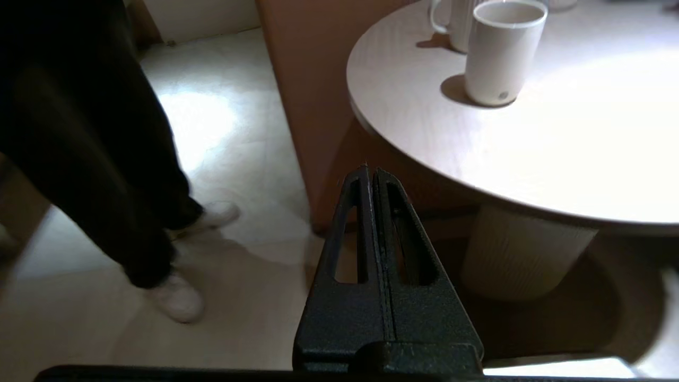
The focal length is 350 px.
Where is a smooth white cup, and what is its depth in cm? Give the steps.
Location: (489, 61)
Opposite edges: (469, 46), (533, 56)
Size in the image = √((533 − 469)² + (56 − 46)²) = 65 px
Physical size ≈ 7.1 cm
Depth = focal length × physical size ÷ size in the image = 350 × 7.1 ÷ 65 = 38.2 cm
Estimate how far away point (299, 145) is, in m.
0.963
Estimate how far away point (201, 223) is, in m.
1.286
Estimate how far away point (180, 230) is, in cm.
128.3
